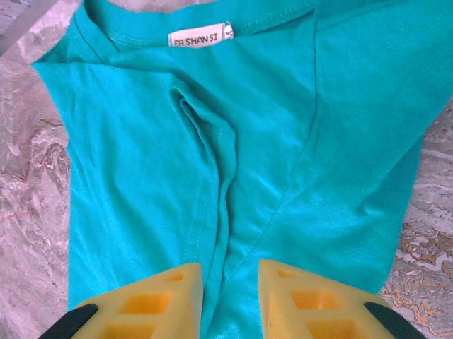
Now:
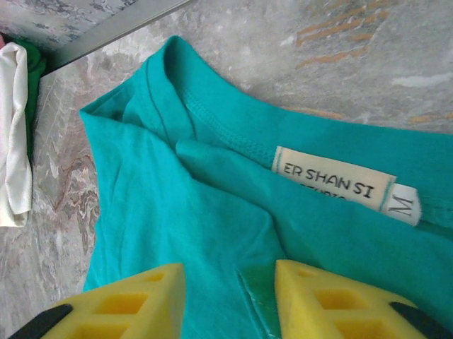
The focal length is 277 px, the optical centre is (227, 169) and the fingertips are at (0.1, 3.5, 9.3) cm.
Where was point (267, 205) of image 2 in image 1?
[169, 67]
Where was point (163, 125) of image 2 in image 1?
[97, 56]
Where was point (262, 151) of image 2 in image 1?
[162, 42]
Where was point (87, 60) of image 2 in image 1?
[18, 45]
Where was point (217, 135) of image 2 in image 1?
[134, 46]
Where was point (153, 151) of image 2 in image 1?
[95, 74]
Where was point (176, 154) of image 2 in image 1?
[111, 64]
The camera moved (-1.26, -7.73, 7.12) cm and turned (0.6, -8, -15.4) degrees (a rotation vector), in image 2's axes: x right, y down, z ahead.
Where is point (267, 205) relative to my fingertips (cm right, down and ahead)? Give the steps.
Same point in image 1: (169, 67)
Lens distortion: small
Corrected for the turn = (169, 67) rotated by (-0.6, 8, 15.4) degrees = (236, 65)
Shift in y = 65 - 205 = -140 px
Pixels from centre = 65 - 169 = -104 px
Depth = (focal length * move down - pixels from centre * move ahead) / shift = (277 * (-7.73) - (-104) * 7.12) / (-140) = (-2141.21 - (-740.48)) / (-140) = -1400.73 / (-140) = 10.0 cm
Right of the camera = (x - centre x) * depth / focal length = (267 - 227) * 10.0 / 277 = 1.4 cm
Down from the camera = (y - centre y) * depth / focal length = (205 - 169) * 10.0 / 277 = 1.3 cm
From the fingertips = (right, down, depth) - fingertips = (1.4, 1.3, 10.0) - (0.1, 3.5, 9.3) = (1.3, -2.2, 0.7) cm
Between the fingers? no
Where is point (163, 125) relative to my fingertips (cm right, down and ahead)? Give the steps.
Same point in image 1: (97, 56)
Lens distortion: small
Corrected for the turn = (97, 56) rotated by (-0.6, 8, 15.4) degrees = (173, 40)
Shift in y = 40 - 125 = -85 px
Pixels from centre = 40 - 169 = -129 px
Depth = (focal length * move down - pixels from centre * move ahead) / shift = (277 * (-7.73) - (-129) * 7.12) / (-85) = (-2141.21 - (-918.48)) / (-85) = -1222.73 / (-85) = 14.4 cm
Right of the camera = (x - centre x) * depth / focal length = (163 - 227) * 14.4 / 277 = -3.3 cm
Down from the camera = (y - centre y) * depth / focal length = (125 - 169) * 14.4 / 277 = -2.3 cm
From the fingertips = (right, down, depth) - fingertips = (-3.3, -2.3, 14.4) - (0.1, 3.5, 9.3) = (-3.4, -5.8, 5.1) cm
Between the fingers? no
